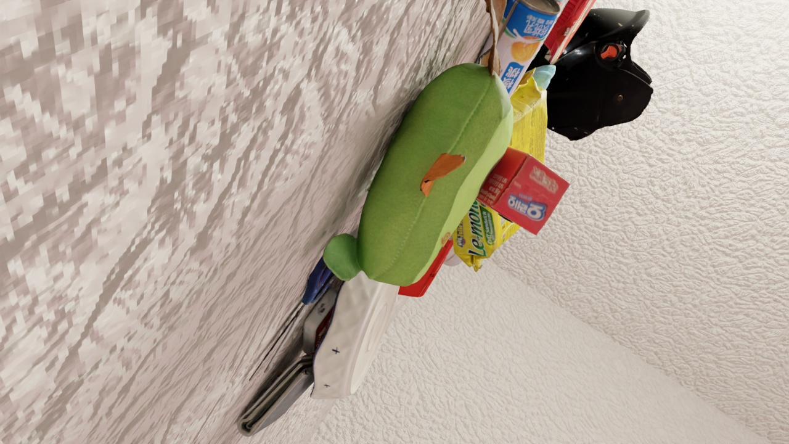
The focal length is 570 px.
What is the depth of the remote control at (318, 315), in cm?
68.4
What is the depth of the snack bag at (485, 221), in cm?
76.3
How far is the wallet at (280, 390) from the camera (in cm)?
67.2
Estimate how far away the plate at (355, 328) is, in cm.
68.9
